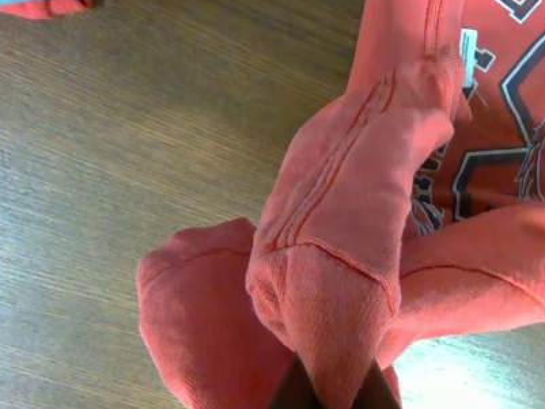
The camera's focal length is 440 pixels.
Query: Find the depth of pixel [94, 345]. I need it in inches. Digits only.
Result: 11.0
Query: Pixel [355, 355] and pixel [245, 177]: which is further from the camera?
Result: pixel [245, 177]
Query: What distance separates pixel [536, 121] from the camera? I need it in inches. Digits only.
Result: 9.4
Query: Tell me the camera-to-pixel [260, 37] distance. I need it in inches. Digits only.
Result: 9.5
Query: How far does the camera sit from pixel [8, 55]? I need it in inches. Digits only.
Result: 9.6
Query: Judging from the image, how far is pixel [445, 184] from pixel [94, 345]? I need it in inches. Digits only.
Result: 9.0
